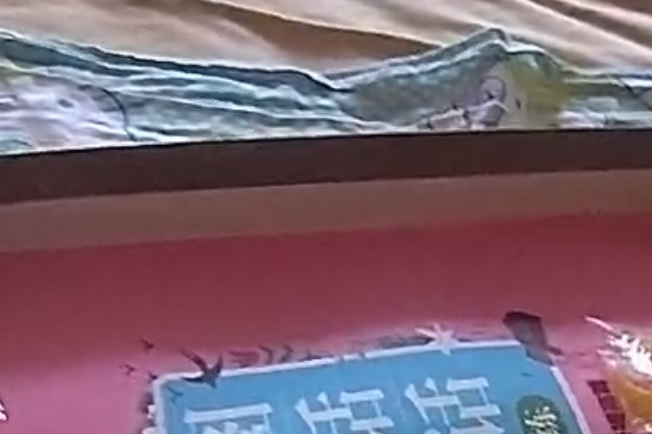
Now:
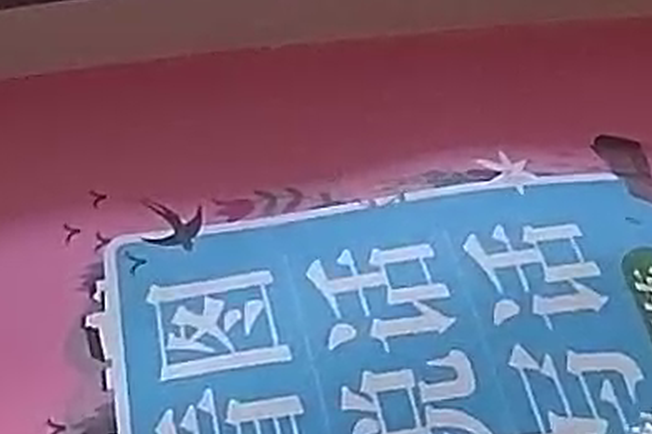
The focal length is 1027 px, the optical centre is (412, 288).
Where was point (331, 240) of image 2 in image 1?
[312, 384]
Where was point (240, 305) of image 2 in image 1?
[249, 427]
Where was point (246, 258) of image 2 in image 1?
[253, 394]
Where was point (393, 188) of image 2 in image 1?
[357, 348]
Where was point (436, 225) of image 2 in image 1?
[386, 376]
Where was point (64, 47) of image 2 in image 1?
[118, 228]
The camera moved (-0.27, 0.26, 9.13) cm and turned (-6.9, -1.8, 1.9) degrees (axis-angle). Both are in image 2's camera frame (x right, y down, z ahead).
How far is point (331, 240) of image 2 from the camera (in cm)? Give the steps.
Match in image 1: (312, 384)
Lens distortion: small
With the camera's turn undone = (312, 384) rotated by (6.9, 1.8, -1.9) degrees = (346, 263)
Parallax in y = 263 − 240 = 23 px
Pixels from centre = 263 − 288 = -25 px
Depth = (focal length × move down − pixels from centre × move ahead) ÷ parallax = (1027 × 0.26 − (-25) × 9.13) ÷ 23 = (267.02 − (-228.25)) ÷ 23 = 495.27 ÷ 23 = 21.5 cm
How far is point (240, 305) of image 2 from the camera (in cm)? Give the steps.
Match in image 1: (249, 427)
Lens distortion: small
With the camera's turn undone = (249, 427) rotated by (6.9, 1.8, -1.9) degrees = (286, 307)
Parallax in x = 286 − 240 = 46 px
Pixels from centre = 286 − 412 = -126 px
Depth = (focal length × move right − pixels from centre × move ahead) ÷ parallax = (1027 × (-0.27) − (-126) × 9.13) ÷ 46 = (-277.29 − (-1150.38)) ÷ 46 = 873.09 ÷ 46 = 19.0 cm
